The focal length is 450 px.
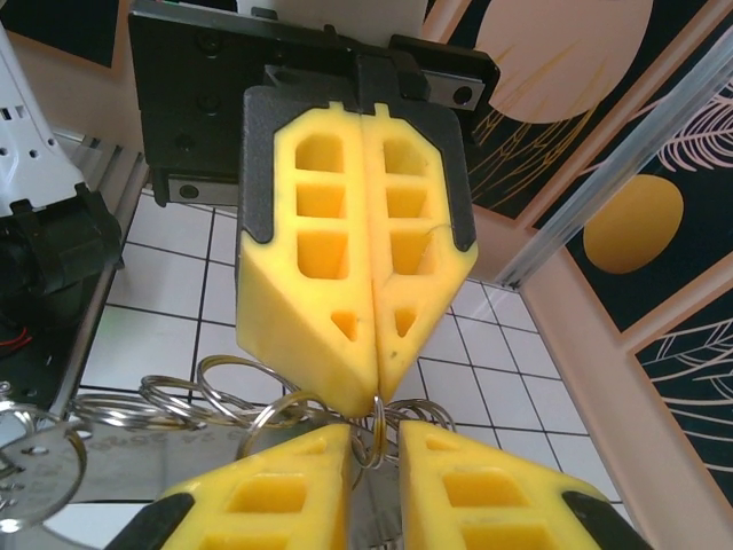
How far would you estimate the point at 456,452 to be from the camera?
76 millimetres

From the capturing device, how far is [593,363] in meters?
0.776

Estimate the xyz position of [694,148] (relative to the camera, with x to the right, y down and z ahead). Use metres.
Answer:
(0.514, -0.205, 0.700)

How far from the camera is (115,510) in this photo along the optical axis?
362mm

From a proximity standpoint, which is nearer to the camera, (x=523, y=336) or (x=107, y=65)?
(x=107, y=65)

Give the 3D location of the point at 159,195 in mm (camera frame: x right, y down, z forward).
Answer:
(-66, -27, 143)

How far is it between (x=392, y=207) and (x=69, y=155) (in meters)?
0.660

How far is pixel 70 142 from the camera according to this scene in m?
0.616

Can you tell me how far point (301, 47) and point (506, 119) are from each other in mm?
681

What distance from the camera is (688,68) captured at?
2.270 ft

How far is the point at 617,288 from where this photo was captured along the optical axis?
76.8cm

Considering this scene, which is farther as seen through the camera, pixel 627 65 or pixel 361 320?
pixel 627 65

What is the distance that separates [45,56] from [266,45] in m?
0.632

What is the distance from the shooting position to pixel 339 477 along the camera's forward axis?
69 mm

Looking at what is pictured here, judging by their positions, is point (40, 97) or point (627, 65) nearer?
point (40, 97)

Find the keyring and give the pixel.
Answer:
(377, 427)

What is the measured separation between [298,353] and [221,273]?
1.719 ft

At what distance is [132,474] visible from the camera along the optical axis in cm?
37.9
